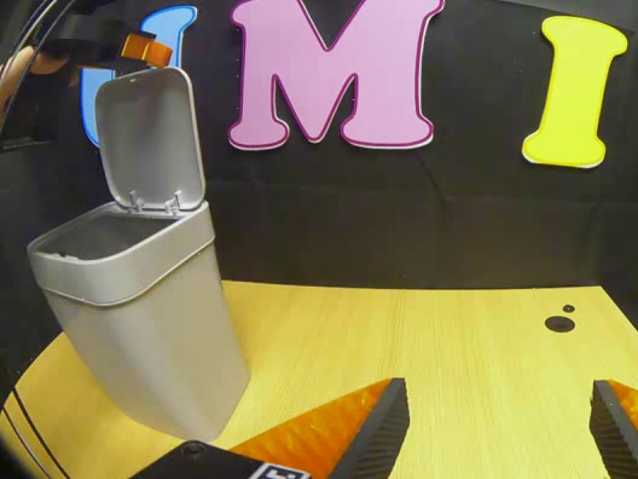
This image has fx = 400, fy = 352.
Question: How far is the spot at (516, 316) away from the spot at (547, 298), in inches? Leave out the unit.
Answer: 4.0

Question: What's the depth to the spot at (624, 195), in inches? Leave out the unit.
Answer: 20.7

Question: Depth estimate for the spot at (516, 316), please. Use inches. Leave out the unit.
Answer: 23.7

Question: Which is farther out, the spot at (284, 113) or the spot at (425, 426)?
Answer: spot at (284, 113)

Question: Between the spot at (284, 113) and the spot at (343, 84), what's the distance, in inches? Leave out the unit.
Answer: 4.2

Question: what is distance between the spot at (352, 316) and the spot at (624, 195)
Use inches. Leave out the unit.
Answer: 22.2

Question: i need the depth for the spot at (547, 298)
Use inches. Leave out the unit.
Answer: 25.1

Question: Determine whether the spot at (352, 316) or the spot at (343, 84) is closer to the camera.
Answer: spot at (343, 84)

